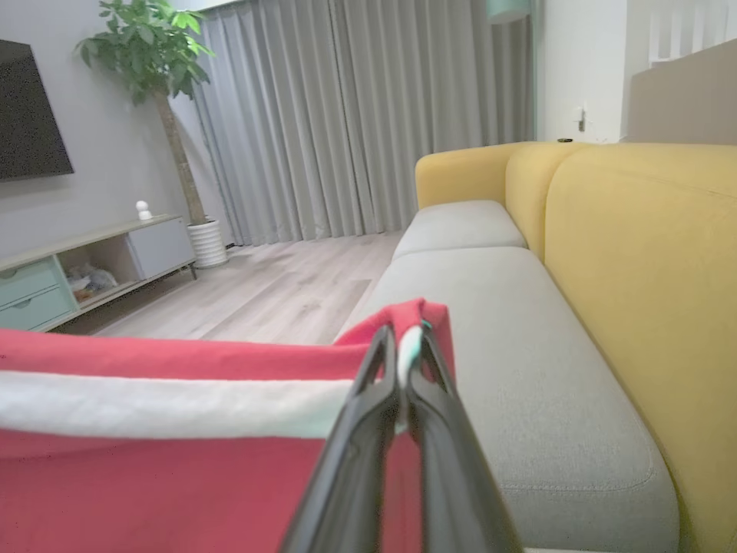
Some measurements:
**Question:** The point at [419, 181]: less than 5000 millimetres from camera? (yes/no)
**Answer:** Yes.

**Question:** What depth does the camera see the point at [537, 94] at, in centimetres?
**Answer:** 295.1 centimetres.

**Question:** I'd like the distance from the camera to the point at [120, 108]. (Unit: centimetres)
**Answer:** 296.4 centimetres.

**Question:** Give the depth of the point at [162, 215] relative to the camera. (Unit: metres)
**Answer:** 2.933 metres.

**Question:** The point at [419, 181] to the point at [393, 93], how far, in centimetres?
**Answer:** 107.6 centimetres.

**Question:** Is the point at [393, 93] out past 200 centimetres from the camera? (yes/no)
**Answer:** Yes.

